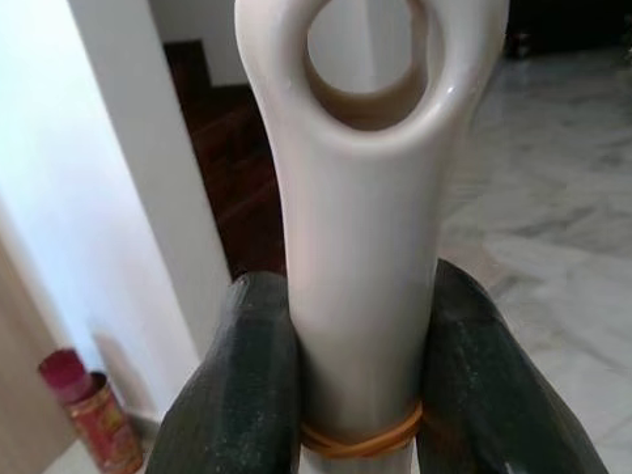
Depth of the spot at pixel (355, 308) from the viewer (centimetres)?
~7.0 centimetres
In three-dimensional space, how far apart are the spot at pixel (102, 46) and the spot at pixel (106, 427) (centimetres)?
~73.3 centimetres
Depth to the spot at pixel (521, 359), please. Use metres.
~0.076 metres
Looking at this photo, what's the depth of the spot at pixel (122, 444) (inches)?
~43.7 inches
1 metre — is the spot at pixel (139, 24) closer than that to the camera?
Yes
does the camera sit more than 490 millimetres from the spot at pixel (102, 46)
Yes
